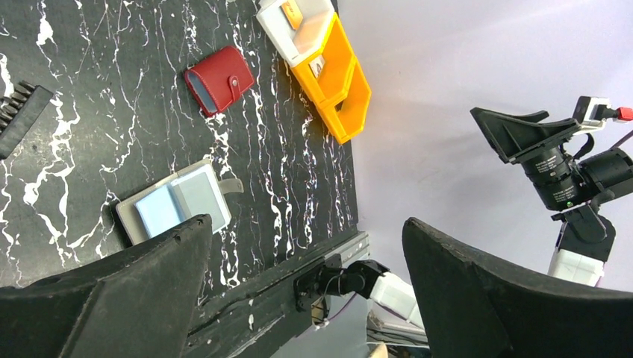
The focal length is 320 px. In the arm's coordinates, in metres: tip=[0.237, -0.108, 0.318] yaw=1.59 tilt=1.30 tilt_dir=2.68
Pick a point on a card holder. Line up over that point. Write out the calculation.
Card holder: at (176, 208)
Going straight down, the gripper lands at: (32, 222)
Error right in the picture ~ 0.148 m
Error up in the picture ~ 0.021 m
Picture right, in the arm's axes = (cos(yaw), sin(yaw)) = (cos(1.59), sin(1.59)) = (-0.019, 1.000)
Picture up, in the arm's axes = (-sin(yaw), cos(yaw)) = (-1.000, -0.019)
Move = error right * picture right + error up * picture up = 0.148 * (-0.019, 1.000) + 0.021 * (-1.000, -0.019) = (-0.024, 0.148) m
Goal = tip + move = (0.237, -0.108) + (-0.024, 0.148) = (0.213, 0.040) m
Distance to move = sqrt((-0.024)**2 + 0.148**2) = 0.150 m
Already lined up (within 0.02 m)? 0.150 >= 0.02, so no
